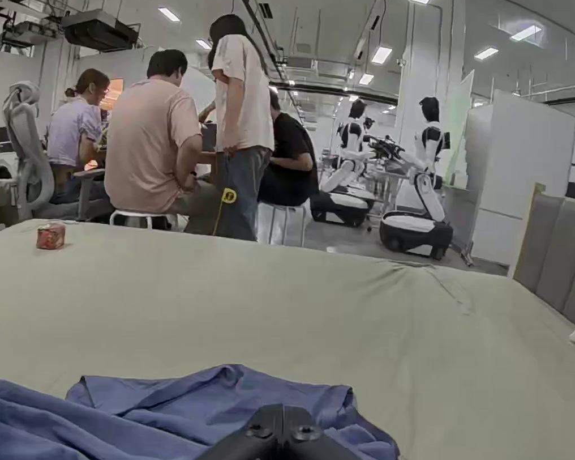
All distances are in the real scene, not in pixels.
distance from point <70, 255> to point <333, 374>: 68.4 cm.
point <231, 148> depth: 145.1 cm.
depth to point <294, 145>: 191.8 cm.
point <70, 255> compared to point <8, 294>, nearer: Point <8, 294>.
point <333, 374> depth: 41.3 cm.
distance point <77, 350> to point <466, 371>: 60.0 cm.
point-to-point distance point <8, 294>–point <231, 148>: 113.2 cm.
